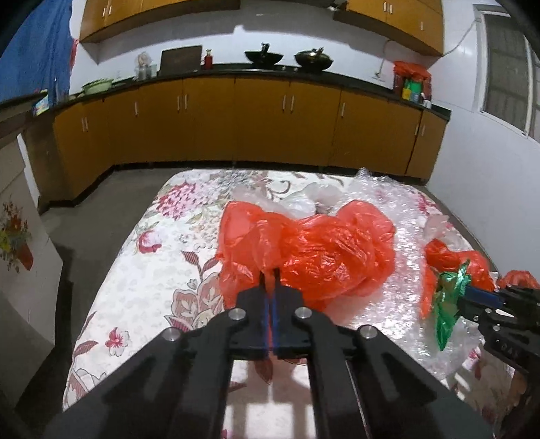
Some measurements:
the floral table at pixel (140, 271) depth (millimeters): 185
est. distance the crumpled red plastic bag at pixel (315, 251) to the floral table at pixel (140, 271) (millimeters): 178
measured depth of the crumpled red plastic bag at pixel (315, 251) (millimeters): 120
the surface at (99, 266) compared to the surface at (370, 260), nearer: surface at (370, 260)
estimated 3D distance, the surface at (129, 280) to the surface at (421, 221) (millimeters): 431
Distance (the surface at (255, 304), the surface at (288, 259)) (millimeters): 36
